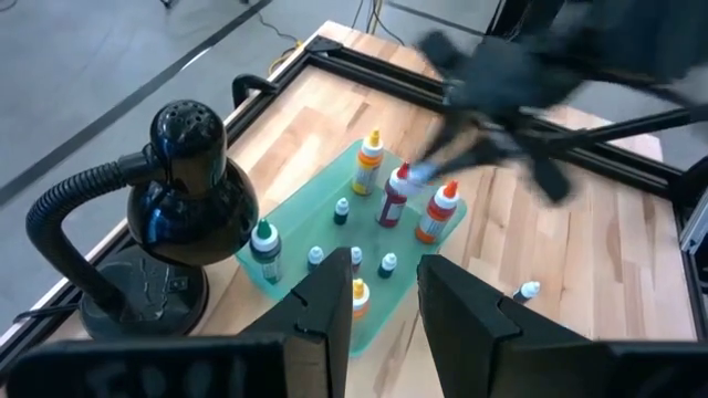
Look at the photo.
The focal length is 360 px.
Measured from the fingertips in the gripper frame, the black round-based stand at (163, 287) lies 22.6 cm left, 16.8 cm down and 24.0 cm forward.
In the photo, the green tray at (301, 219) is found to the left of the gripper.
With respect to the gripper tips, the lateral displacement of the orange cap at (450, 188) is 10.2 cm right.
